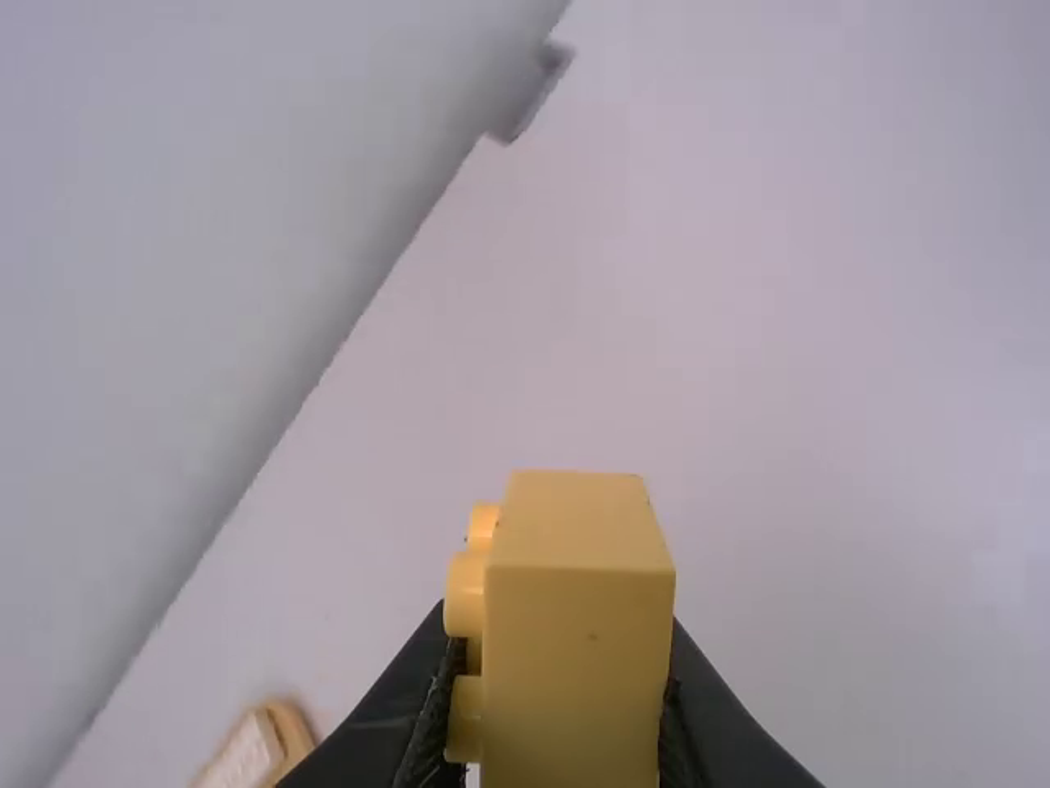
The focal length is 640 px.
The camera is 26 cm above the table.
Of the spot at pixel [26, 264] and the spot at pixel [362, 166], the spot at pixel [26, 264] is higher.
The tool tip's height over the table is 18 cm.
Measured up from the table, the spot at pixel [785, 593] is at 0 cm.
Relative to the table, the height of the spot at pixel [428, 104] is 3 cm.
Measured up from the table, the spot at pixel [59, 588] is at 6 cm.
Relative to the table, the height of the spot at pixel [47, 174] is 17 cm.
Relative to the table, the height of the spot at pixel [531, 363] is 0 cm.
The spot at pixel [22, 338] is 15 cm above the table.
